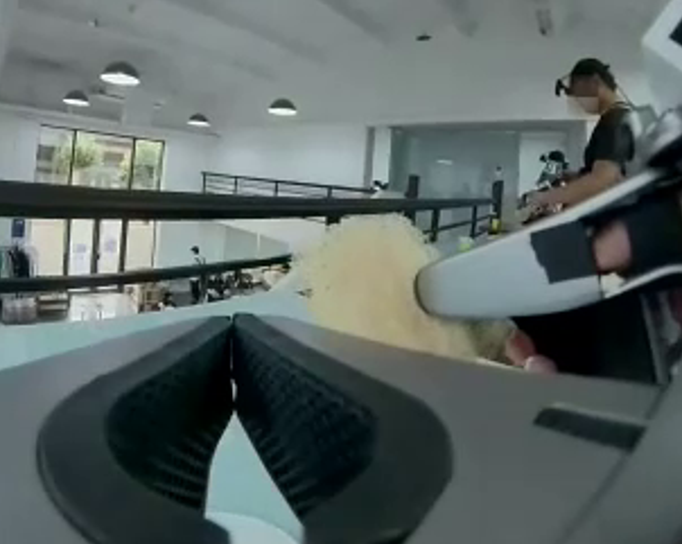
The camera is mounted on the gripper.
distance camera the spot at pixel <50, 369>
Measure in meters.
Around 0.07 m.
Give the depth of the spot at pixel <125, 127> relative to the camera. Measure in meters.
The spot at pixel <125, 127> sits about 4.74 m away.
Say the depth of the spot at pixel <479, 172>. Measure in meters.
I'd say 5.84 m.
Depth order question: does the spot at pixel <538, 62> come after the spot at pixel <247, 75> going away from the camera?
no
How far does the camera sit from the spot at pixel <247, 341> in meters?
It's roughly 0.11 m from the lens.
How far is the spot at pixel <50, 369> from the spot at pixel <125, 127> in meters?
Close to 6.41 m.
